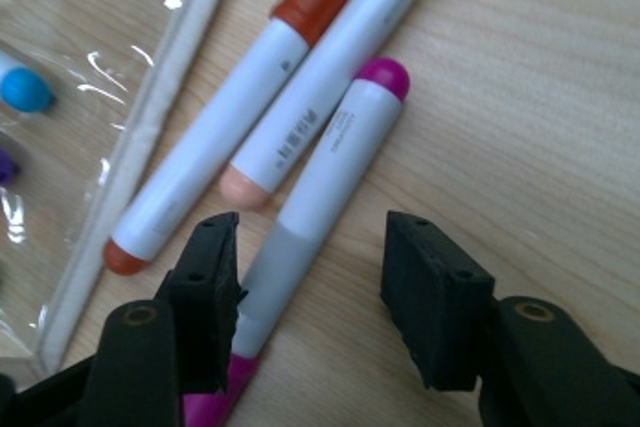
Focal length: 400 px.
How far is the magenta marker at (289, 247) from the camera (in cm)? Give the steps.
Actual size ~ 1.3 cm
Edge pixels: (269, 236), (311, 259)
Size in the image = sqrt((311 - 269)**2 + (259 - 236)**2) = 48 px
Depth = focal length * actual size / size in the image = 400 * 1.3 / 48 = 10.8 cm
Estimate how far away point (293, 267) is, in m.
0.110
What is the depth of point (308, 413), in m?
0.115
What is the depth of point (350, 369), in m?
0.113
